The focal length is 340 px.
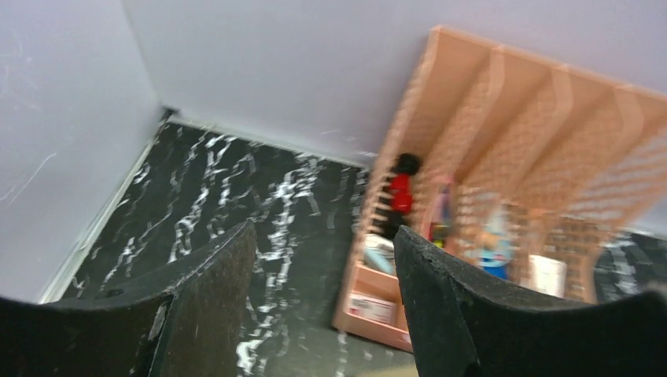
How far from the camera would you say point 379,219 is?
0.554 meters

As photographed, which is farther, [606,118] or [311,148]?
[311,148]

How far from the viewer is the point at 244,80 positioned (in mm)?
546

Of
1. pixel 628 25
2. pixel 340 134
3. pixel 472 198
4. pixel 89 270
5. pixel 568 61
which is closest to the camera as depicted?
pixel 628 25

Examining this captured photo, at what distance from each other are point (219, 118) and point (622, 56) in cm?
59.8

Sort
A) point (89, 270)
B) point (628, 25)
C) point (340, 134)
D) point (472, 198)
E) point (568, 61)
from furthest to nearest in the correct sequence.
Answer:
point (340, 134) → point (472, 198) → point (89, 270) → point (568, 61) → point (628, 25)

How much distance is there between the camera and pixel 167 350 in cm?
7.1

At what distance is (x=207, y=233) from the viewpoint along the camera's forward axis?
516 millimetres

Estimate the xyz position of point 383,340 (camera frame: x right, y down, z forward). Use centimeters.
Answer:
(7.5, 20.0, 45.4)

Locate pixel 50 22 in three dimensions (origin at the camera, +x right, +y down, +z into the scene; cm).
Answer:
(-31.1, -19.1, 37.7)

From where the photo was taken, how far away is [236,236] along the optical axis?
12.6 cm

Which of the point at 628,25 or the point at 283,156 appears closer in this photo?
the point at 628,25

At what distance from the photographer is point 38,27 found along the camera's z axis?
0.365 meters

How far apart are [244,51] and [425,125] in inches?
11.67

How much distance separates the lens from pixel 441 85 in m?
0.466

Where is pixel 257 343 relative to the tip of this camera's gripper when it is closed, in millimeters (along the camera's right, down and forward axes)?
(-90, 182, 299)

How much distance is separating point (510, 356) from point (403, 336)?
39.5cm

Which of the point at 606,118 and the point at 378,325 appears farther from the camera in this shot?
the point at 606,118

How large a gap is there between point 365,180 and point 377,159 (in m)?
0.042

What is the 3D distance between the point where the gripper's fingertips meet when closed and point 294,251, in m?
0.382

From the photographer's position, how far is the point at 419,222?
514mm

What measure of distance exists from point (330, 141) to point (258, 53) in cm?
19.6

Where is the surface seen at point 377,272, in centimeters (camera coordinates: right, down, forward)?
(6.3, 10.3, 43.2)

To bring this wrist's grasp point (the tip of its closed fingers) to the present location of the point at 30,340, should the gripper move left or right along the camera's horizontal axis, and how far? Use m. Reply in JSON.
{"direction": "left", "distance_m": 0.036}

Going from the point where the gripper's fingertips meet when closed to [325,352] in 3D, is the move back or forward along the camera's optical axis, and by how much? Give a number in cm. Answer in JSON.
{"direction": "forward", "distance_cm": 30.5}

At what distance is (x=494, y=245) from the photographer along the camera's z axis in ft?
1.740

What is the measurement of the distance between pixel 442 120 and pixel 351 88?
146 mm
